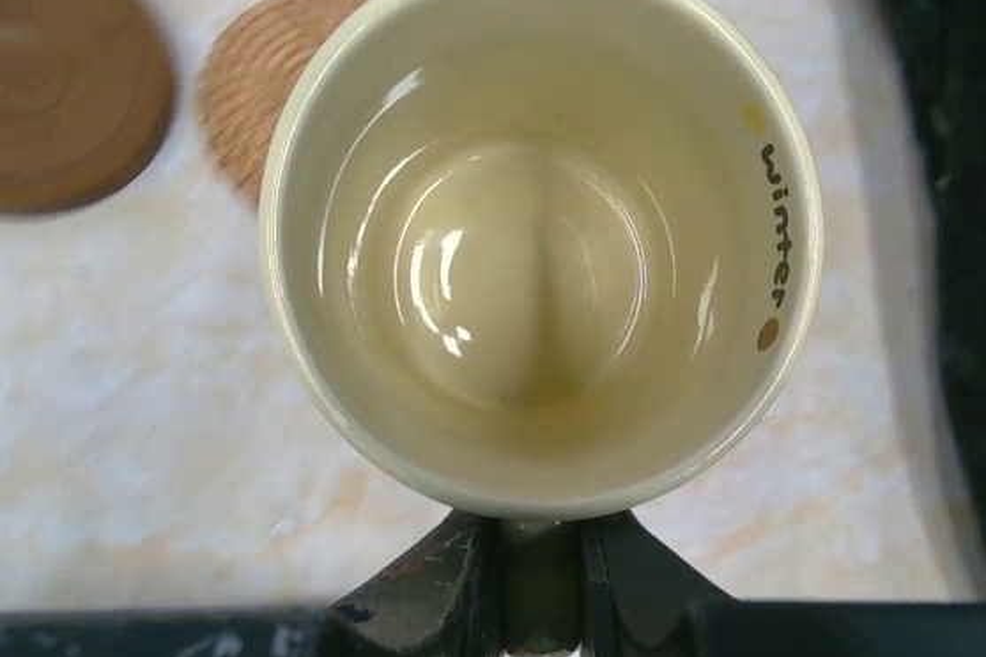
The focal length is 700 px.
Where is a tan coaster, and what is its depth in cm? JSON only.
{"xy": [254, 68], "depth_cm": 27.5}
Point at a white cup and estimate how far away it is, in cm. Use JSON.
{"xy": [540, 213], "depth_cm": 13.0}
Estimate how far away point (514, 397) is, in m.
0.129
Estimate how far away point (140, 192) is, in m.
0.263
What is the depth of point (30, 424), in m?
0.245
